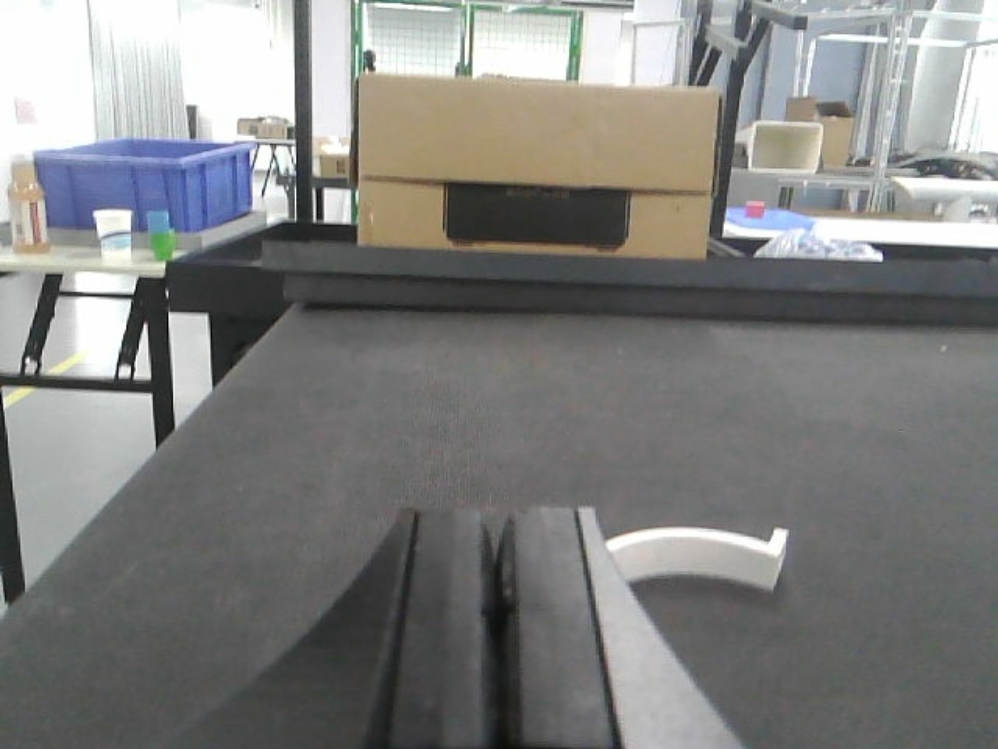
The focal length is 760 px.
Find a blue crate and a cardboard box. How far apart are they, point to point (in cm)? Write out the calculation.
Blue crate: at (198, 180), depth ≈ 154.7 cm
Cardboard box: at (510, 164), depth ≈ 96.5 cm
Gap across the image ≈ 61.3 cm
Depth gap = 154.7 - 96.5 = 58.2 cm
Distance = √(gap across the image² + depth gap²) = √(61.3² + 58.2²) = 84.5 cm
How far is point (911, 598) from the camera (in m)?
0.421
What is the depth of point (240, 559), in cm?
43.2
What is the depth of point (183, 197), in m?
1.496
